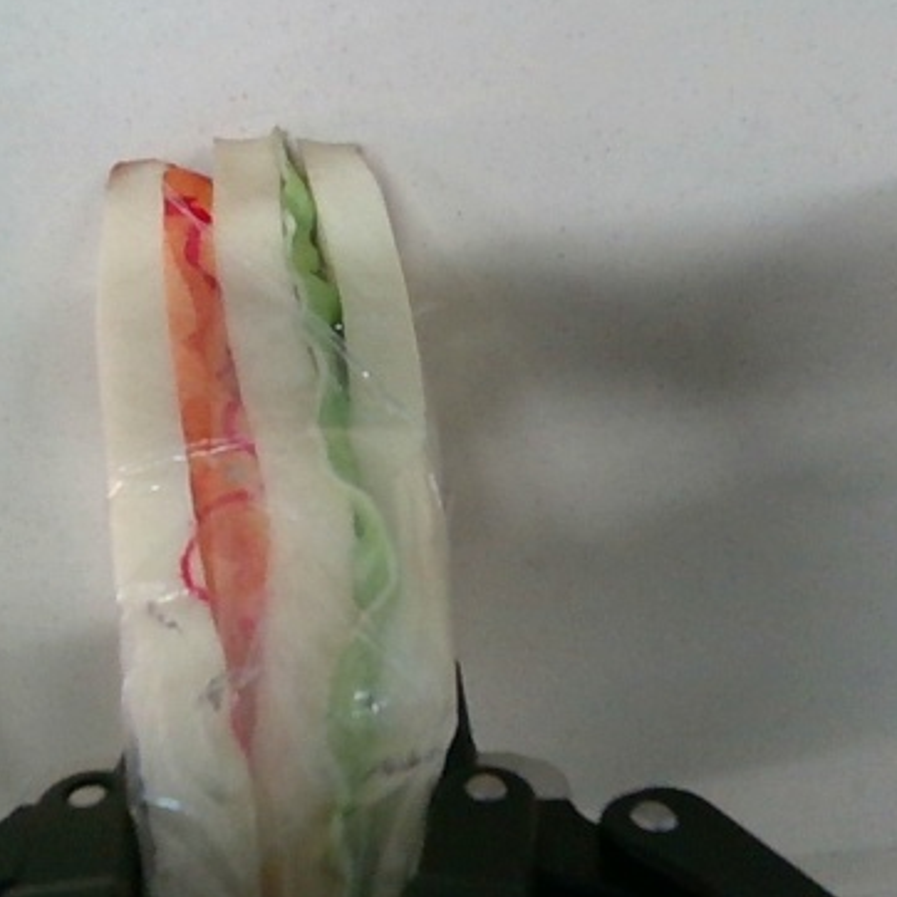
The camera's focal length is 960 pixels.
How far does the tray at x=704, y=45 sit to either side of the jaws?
For the tray at x=704, y=45: 7.1 centimeters right.
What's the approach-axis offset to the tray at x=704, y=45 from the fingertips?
2.4 centimeters forward.
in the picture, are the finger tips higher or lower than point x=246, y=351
The finger tips are lower in the picture.
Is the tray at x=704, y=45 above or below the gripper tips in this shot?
The tray at x=704, y=45 appears above the gripper tips in the shot.
